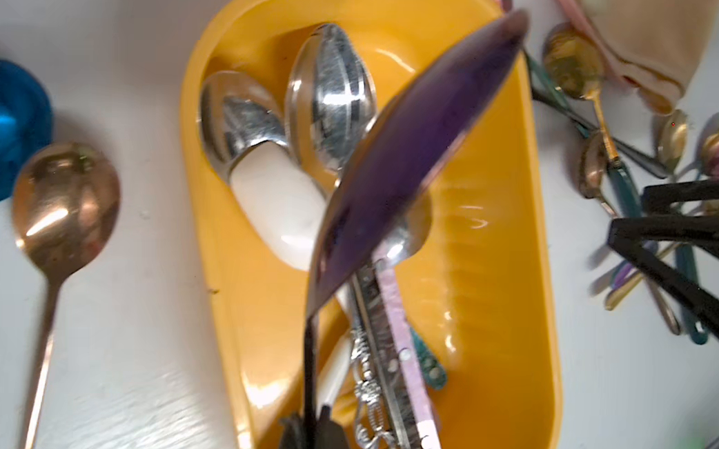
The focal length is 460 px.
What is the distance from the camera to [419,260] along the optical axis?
28.3 centimetres

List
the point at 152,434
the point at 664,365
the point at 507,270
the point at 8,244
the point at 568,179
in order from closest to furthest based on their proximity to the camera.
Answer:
the point at 8,244 → the point at 152,434 → the point at 507,270 → the point at 568,179 → the point at 664,365

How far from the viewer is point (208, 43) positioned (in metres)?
0.149

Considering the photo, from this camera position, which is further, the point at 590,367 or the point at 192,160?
the point at 590,367

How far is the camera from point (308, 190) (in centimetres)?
22.1

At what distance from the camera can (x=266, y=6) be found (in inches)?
6.46

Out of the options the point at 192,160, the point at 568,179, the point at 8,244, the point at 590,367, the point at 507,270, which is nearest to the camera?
the point at 192,160

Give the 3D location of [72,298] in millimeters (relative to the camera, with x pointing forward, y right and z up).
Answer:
(192, -125, -30)

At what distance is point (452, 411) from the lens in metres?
0.291

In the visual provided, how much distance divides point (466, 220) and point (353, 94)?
10.2 cm

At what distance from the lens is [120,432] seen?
209 mm

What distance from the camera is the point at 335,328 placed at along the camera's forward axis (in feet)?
0.837

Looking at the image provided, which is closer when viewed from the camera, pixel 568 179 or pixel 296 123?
pixel 296 123

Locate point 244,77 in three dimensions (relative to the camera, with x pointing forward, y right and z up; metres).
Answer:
(0.196, -0.051, 0.061)

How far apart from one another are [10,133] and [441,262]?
228 millimetres

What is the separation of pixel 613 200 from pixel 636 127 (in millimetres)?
59

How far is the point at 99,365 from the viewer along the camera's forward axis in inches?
7.91

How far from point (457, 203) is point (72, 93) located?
20.4 cm

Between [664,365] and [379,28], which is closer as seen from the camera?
[379,28]

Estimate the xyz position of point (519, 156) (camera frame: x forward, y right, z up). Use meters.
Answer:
(0.234, 0.076, 0.032)

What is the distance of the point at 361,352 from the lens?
0.807ft

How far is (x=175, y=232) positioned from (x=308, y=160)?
0.230ft

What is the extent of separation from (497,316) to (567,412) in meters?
0.149
